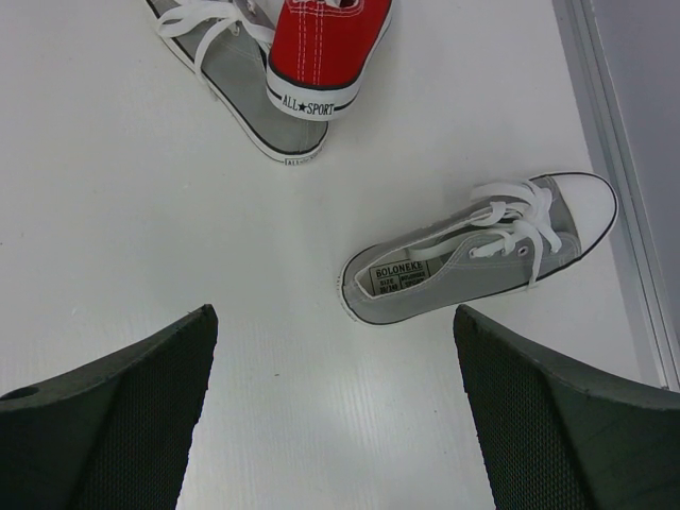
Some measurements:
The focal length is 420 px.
**Question:** Gripper pointing at the labelled white shoe sole located at 301,101 with under 0.01m of offset from its axis? Write 1 for yes and 0 for no.
**Answer:** 0

**Question:** Measure how far the grey sneaker located at 525,231 is from the gripper's fingertips. Give it in metres. Round it.
**Answer:** 0.21

**Question:** State the distance between the gripper fingertips and the red shoe located at 326,39. Give it in metres. Round it.
**Answer:** 0.18

**Question:** What forward distance along the tool axis separates the fingertips from the labelled white shoe sole located at 301,101, in metres? Round it.
**Answer:** 0.17

